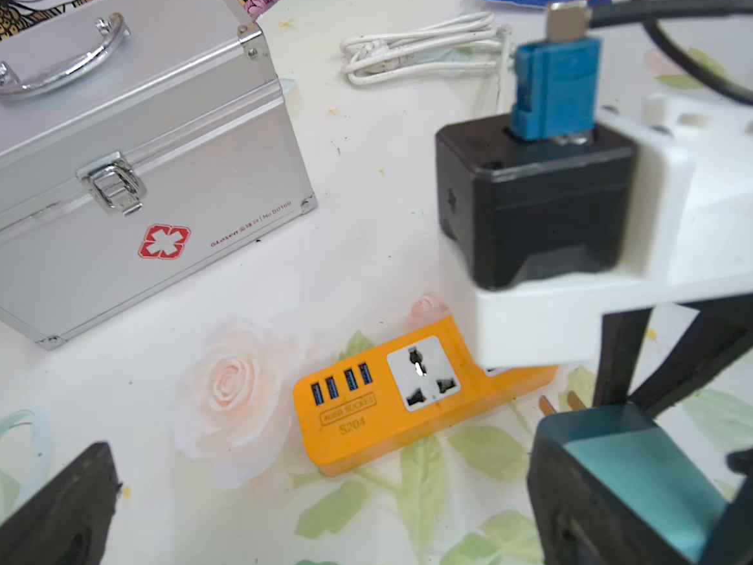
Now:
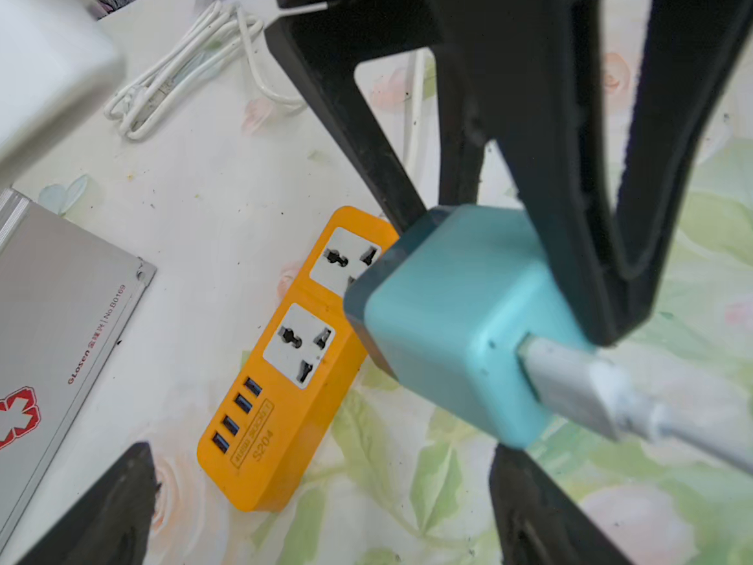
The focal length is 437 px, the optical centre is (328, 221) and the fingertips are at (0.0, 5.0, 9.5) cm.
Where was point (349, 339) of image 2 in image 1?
[467, 403]
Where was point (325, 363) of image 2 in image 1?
[437, 406]
